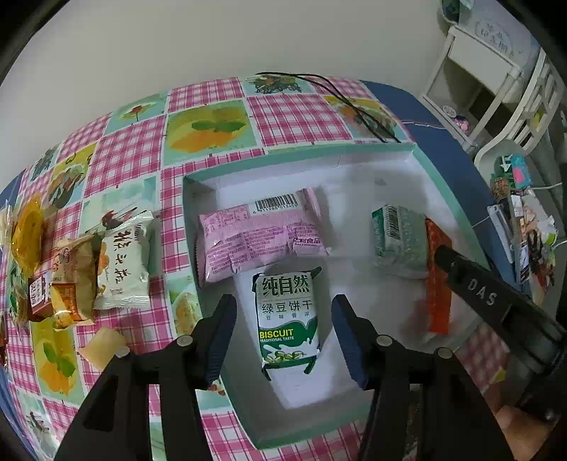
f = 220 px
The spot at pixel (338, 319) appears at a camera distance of 10.0cm.
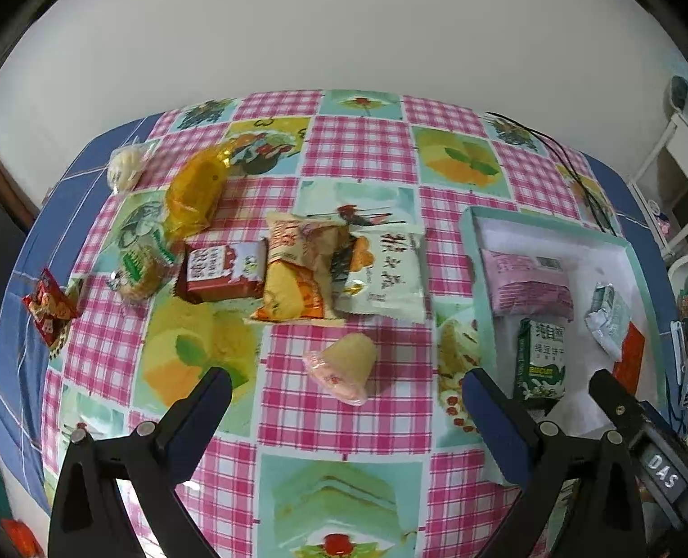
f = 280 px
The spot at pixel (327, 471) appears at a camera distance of 15.3cm.
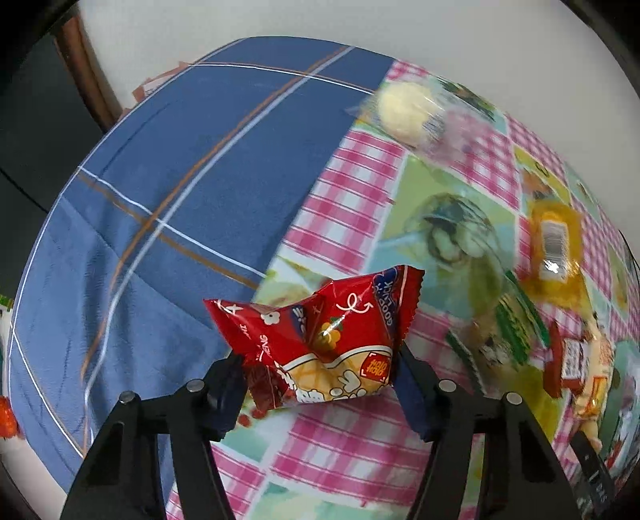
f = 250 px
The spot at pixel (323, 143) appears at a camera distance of 17.1cm.
